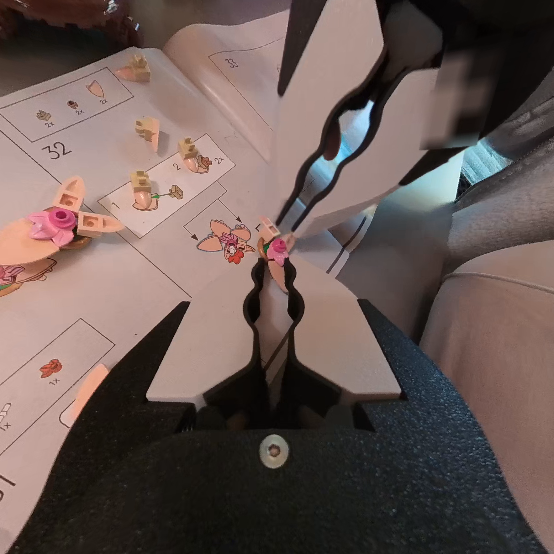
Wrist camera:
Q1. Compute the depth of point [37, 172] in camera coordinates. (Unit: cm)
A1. Roughly 10.8 centimeters from the viewpoint.

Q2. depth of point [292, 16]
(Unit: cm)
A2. Depth: 9.3 centimeters.

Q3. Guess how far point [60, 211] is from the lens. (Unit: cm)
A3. Roughly 9.7 centimeters from the viewpoint.

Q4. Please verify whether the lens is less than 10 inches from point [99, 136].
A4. Yep

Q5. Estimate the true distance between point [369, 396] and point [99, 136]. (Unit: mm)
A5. I get 161 millimeters.

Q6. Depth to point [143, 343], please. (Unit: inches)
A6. Estimated at 3.1 inches.

